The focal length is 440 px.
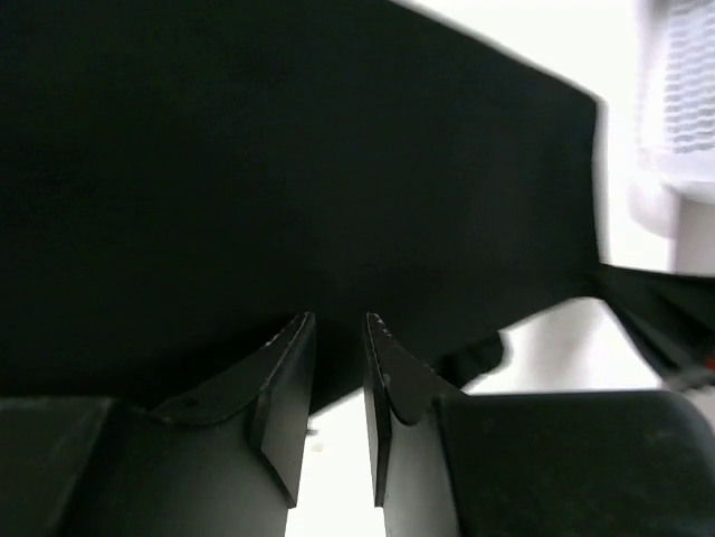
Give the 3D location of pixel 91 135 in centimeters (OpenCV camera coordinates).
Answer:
(-7.0, -3.8, 11.7)

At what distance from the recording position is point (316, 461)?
185 mm

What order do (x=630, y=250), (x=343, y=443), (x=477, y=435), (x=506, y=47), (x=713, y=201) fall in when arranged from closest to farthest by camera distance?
(x=477, y=435) < (x=343, y=443) < (x=506, y=47) < (x=630, y=250) < (x=713, y=201)

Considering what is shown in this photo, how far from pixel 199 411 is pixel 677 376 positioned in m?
0.318

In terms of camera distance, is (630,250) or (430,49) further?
(630,250)

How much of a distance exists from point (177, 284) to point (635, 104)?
0.474m

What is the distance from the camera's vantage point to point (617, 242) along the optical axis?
0.420 meters

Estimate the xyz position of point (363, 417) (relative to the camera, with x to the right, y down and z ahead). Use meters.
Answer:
(0.007, 0.066, 0.201)

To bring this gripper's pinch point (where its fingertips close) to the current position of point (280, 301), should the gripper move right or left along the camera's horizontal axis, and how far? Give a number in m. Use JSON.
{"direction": "left", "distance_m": 0.020}

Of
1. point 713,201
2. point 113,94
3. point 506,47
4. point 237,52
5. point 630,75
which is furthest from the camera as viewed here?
point 713,201

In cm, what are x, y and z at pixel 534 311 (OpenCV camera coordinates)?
(11.7, 2.3, 27.3)

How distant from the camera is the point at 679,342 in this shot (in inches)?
10.30

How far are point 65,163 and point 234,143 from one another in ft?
0.163

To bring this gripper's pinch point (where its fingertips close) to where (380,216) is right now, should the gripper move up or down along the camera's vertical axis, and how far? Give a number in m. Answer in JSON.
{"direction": "up", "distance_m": 0.042}

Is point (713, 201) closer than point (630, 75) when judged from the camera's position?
No

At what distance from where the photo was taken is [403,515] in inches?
2.82

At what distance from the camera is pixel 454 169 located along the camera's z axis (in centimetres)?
21.9

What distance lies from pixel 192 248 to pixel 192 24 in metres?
0.069

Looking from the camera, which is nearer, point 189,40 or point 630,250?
point 189,40

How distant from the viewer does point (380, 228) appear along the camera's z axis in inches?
7.42

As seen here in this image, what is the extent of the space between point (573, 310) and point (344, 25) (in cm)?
29.6

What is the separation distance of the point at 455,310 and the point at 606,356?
288 millimetres

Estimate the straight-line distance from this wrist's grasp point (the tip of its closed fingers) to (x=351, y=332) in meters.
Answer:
0.031

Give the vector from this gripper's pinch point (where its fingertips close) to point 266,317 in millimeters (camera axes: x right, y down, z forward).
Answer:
(-25, -2, 5)

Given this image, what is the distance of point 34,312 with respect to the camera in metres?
0.112

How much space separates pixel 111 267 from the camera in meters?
0.122

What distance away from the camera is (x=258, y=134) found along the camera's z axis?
0.150 m
